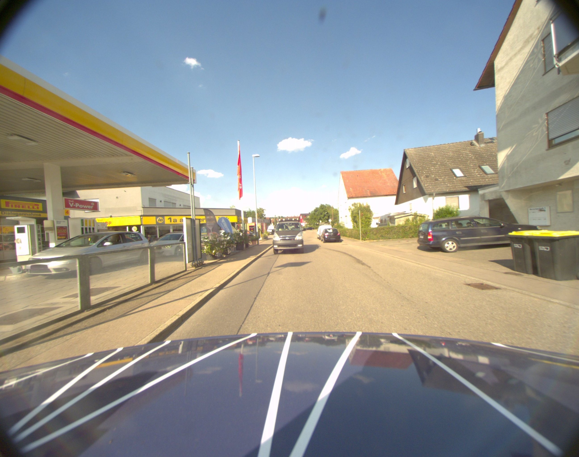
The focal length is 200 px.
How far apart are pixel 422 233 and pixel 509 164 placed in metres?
4.89

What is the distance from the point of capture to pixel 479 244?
27.9 feet

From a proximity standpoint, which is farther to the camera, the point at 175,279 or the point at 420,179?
the point at 420,179

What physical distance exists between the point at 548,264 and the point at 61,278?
13.4 metres

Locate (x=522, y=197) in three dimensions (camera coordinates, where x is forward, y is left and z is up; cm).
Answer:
(955, -1088, 155)

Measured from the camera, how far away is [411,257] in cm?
933

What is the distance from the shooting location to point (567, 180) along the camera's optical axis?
701 centimetres

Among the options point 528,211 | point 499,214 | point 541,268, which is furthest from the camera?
point 499,214

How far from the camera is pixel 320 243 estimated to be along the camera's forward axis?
779 inches

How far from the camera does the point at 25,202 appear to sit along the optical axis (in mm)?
17129

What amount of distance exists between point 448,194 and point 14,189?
106 ft

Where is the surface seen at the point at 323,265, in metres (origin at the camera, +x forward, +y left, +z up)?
(8.58, -1.40, -1.46)

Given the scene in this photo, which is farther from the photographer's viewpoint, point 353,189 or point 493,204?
point 353,189

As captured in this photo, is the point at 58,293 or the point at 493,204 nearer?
the point at 58,293

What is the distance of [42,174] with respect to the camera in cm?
971

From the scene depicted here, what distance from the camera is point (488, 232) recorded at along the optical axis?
8451mm

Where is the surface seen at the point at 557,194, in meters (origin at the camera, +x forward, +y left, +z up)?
(8.33, -10.92, 1.46)

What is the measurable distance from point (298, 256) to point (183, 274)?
6207 millimetres

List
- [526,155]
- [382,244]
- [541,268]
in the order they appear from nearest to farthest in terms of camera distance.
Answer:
[541,268] → [526,155] → [382,244]

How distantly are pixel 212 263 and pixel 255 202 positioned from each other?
10335 mm

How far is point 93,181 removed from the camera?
1149 cm

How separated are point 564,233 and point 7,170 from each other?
23138mm

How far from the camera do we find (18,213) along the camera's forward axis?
16.7m
